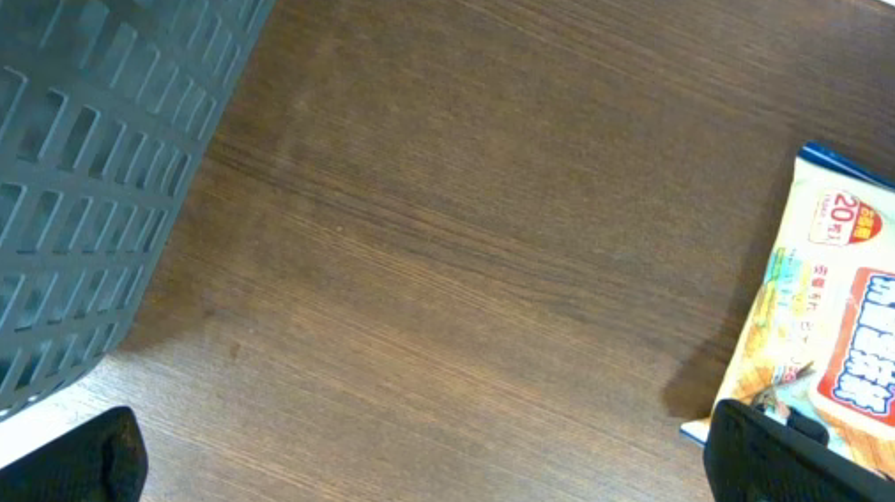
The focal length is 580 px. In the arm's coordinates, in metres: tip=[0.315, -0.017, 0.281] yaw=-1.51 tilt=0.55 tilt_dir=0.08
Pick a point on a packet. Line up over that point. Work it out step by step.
Packet: at (858, 357)
Spot straight below the gripper: (430, 323)
Offset right in the picture ≈ 0.269 m
Offset up in the picture ≈ -0.018 m
Picture right, in the arm's axes = (cos(yaw), sin(yaw)) = (cos(-1.51), sin(-1.51)) = (0.061, -0.998)
Picture up, in the arm's axes = (-sin(yaw), cos(yaw)) = (0.998, 0.061)
Move = offset right * picture right + offset up * picture up = 0.269 * (0.061, -0.998) + (-0.018) * (0.998, 0.061) = (-0.002, -0.270) m
Target = tip + move = (0.315, -0.017) + (-0.002, -0.270) = (0.313, -0.287) m
Distance to move = sqrt((-0.002)^2 + (-0.270)^2) = 0.270 m
Already lined up (within 0.02 m)? 0.270 >= 0.02, so no
